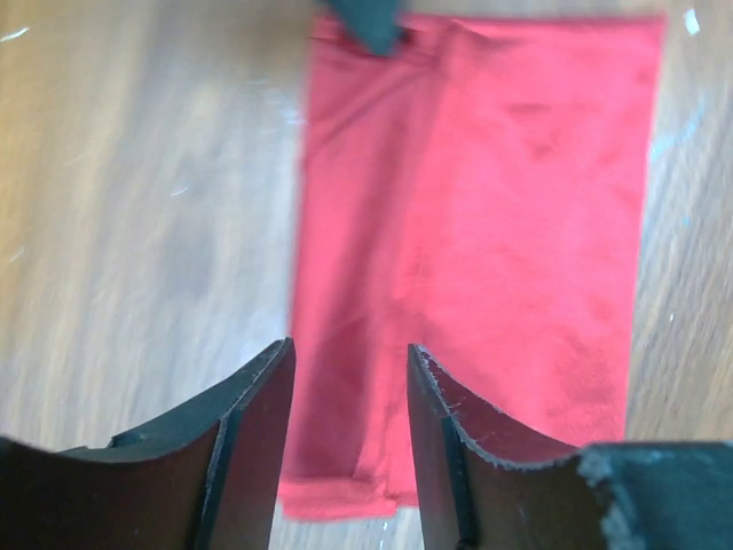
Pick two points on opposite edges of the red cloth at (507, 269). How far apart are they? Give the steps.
Real size ≈ 16.4 cm
Edges: (299, 255), (633, 279)
Size in pixels = sqrt((633 - 299)^2 + (279 - 255)^2) = 335 px
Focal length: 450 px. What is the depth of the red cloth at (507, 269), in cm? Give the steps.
Distance = focal length * real size / size in pixels = 450 * 16.4 / 335 = 22.0 cm
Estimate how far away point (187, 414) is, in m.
0.086
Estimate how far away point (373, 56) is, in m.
0.213
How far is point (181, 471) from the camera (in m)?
0.055
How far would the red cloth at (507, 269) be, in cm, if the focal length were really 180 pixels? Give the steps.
Distance = focal length * real size / size in pixels = 180 * 16.4 / 335 = 8.8 cm
